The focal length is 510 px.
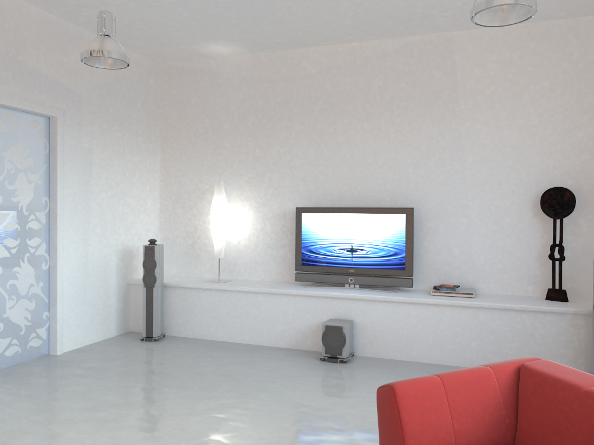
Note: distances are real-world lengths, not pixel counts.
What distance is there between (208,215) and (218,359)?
2136 millimetres

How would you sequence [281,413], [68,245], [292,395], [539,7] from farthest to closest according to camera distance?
1. [68,245]
2. [539,7]
3. [292,395]
4. [281,413]

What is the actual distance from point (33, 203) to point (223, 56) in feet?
9.66

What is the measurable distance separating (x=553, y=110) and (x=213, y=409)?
4379mm

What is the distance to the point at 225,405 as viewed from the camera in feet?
13.1

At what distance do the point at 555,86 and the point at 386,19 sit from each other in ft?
6.11

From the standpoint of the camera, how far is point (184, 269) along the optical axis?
6858 millimetres

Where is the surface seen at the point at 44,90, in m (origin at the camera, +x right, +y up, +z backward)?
(-2.53, 1.33, -5.16)

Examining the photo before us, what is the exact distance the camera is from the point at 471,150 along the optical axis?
5570 mm

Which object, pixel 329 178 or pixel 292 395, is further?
pixel 329 178

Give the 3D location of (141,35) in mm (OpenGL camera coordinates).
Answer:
(-1761, 2122, -5817)

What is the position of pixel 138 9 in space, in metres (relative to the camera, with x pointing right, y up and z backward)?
(-1.56, 2.11, -5.09)

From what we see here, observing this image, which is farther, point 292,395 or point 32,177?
point 32,177

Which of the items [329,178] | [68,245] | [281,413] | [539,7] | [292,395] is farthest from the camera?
[329,178]

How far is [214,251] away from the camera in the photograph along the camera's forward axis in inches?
247

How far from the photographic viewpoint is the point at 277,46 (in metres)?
6.18

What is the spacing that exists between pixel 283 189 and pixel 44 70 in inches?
113

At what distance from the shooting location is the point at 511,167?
543 cm

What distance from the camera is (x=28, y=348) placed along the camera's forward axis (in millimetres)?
5134

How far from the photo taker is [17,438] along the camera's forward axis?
3367mm

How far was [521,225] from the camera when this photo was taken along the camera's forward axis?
540 centimetres

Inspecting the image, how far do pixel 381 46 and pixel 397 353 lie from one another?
11.3ft
